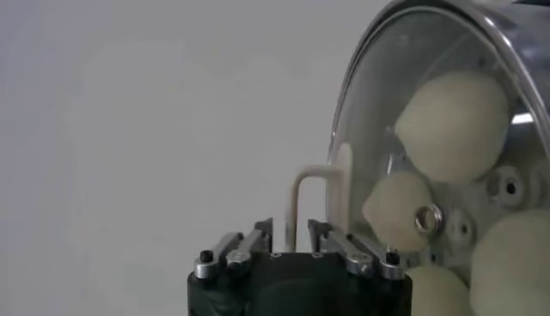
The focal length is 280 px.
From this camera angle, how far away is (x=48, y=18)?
0.453 metres

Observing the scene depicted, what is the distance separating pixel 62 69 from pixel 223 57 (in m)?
0.266

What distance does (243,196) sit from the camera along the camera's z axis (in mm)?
503

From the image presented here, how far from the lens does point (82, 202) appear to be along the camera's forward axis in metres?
0.493

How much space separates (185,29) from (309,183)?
0.336m

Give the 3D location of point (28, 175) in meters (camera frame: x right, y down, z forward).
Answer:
(-0.425, 0.028, 0.480)

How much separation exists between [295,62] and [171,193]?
0.315 metres

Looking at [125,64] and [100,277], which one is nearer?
[125,64]

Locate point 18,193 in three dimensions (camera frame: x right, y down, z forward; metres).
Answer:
(-0.444, 0.059, 0.482)

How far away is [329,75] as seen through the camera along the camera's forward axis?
49.4cm

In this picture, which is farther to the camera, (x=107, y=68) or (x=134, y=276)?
(x=134, y=276)

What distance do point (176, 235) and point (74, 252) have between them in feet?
0.608

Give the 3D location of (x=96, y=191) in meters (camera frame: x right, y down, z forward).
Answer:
(-0.316, 0.057, 0.492)

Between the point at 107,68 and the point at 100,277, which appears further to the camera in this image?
the point at 100,277

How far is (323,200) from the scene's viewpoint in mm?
508

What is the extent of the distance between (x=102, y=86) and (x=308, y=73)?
13.73 inches

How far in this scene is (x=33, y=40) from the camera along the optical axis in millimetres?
455

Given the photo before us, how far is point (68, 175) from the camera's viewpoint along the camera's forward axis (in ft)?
1.593

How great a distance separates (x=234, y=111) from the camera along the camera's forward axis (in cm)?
48.6

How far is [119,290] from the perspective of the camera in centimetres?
50.9

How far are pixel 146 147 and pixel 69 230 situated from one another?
20.5 centimetres
